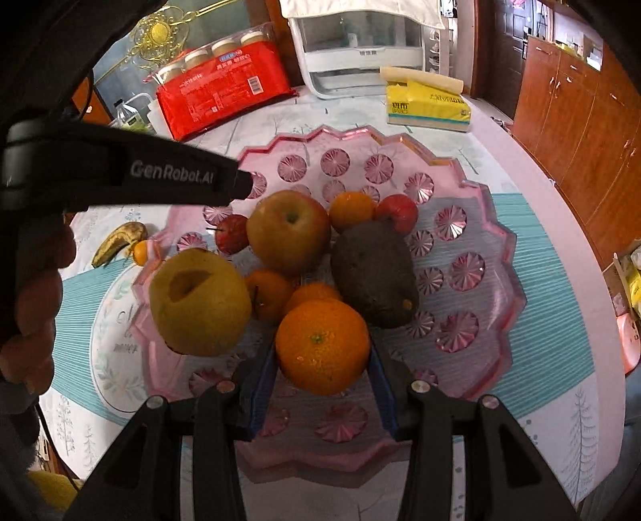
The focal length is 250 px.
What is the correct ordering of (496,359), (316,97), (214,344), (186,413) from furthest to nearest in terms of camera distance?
1. (316,97)
2. (214,344)
3. (496,359)
4. (186,413)

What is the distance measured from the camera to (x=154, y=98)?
0.393 metres

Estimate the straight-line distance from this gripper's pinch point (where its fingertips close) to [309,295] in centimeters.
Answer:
3.6

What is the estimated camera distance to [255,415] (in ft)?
0.229

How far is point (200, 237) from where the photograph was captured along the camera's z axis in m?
0.200

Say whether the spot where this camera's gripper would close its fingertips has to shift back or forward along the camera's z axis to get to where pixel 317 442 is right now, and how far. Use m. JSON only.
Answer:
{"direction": "back", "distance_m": 0.029}

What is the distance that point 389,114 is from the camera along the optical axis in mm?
306

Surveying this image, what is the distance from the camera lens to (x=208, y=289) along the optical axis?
0.406 ft

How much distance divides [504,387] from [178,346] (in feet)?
0.751

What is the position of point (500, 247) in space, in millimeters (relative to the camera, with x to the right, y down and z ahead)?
(112, -17, 122)

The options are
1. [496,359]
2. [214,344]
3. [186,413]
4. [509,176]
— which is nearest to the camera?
[186,413]

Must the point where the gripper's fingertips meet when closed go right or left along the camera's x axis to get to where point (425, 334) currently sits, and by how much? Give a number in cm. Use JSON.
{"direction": "right", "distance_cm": 6.4}

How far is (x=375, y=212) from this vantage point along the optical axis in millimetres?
180

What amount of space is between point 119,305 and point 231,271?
0.764 feet

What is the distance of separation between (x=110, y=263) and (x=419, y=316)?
42.2cm

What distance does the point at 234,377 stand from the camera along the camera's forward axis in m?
0.084

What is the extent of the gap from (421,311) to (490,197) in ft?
0.312

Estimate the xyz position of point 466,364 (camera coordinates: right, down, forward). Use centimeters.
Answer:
(7.4, 4.5, 10.3)

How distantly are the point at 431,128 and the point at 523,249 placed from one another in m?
0.240

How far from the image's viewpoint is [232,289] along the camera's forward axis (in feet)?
0.434

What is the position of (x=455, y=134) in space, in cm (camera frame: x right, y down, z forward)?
(20.9, -22.0, 29.2)

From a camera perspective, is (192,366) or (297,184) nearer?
(192,366)

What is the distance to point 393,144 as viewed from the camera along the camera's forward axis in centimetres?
19.0

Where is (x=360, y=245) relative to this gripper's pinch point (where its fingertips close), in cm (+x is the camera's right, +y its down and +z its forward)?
(2.4, -5.6, 2.3)

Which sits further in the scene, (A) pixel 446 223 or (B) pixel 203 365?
(A) pixel 446 223

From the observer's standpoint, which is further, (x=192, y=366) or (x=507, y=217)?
(x=507, y=217)

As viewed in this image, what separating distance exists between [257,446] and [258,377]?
0.155 feet
